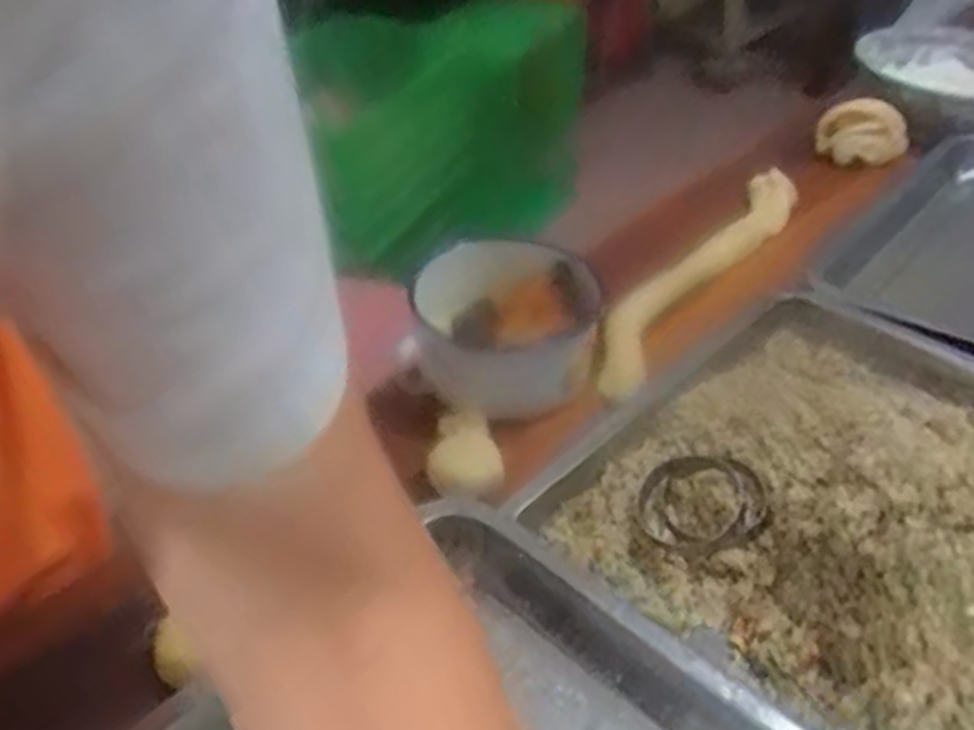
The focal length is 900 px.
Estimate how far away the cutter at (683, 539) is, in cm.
58.8
